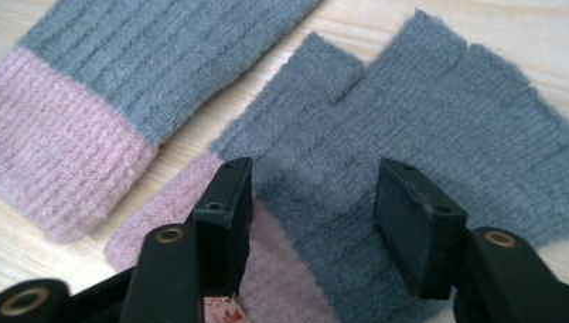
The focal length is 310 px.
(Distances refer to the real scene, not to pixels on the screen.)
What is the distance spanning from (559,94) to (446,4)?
5.4 cm

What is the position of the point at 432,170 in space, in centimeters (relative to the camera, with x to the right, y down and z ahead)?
(4.3, 0.3, 9.0)

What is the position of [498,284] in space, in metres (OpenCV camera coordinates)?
(0.035, 0.020, 0.050)

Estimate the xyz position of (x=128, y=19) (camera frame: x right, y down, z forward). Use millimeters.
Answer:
(-69, -62, 133)

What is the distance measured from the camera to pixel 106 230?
0.126 metres

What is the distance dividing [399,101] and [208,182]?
0.064m

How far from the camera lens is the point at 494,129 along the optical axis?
0.091 metres

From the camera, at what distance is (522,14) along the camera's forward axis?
0.119m

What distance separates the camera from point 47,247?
5.10 inches

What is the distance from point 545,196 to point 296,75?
81 millimetres

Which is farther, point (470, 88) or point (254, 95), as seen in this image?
point (254, 95)

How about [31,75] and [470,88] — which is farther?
[31,75]

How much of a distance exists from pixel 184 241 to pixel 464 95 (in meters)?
0.090

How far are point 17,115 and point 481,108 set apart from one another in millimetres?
157

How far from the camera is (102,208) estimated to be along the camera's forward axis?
117 millimetres

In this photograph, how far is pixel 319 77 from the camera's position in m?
0.101

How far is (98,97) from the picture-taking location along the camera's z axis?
121 millimetres

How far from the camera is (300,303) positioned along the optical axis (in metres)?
0.084

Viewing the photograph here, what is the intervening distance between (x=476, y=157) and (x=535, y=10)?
0.252 ft

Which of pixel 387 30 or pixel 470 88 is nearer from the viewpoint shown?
pixel 470 88

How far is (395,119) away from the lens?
0.305 ft
